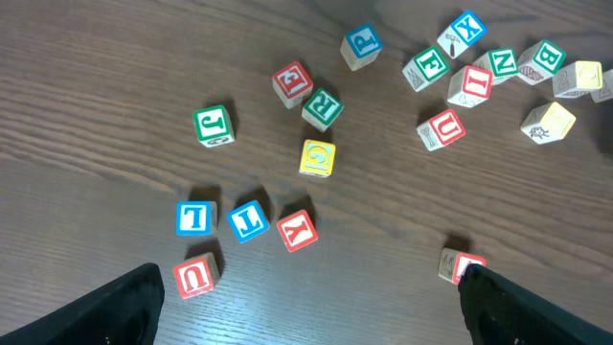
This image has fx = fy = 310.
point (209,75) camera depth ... 12.8 inches.
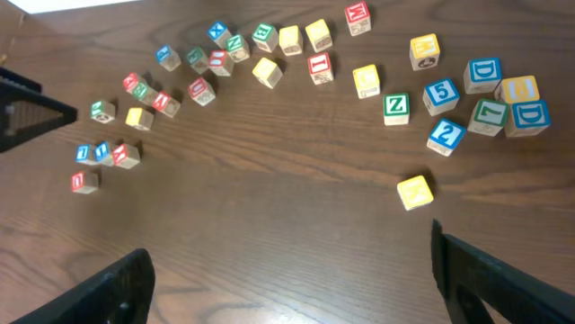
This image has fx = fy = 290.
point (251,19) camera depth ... 20.5 inches.
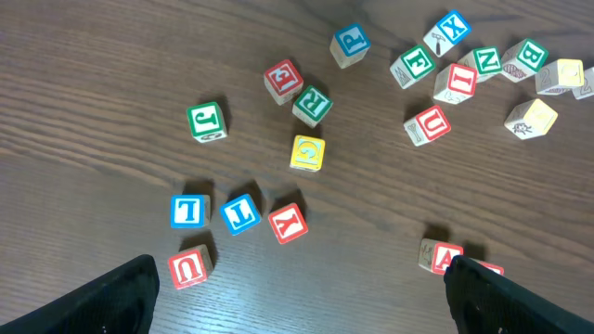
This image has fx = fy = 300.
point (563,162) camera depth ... 13.7 inches.
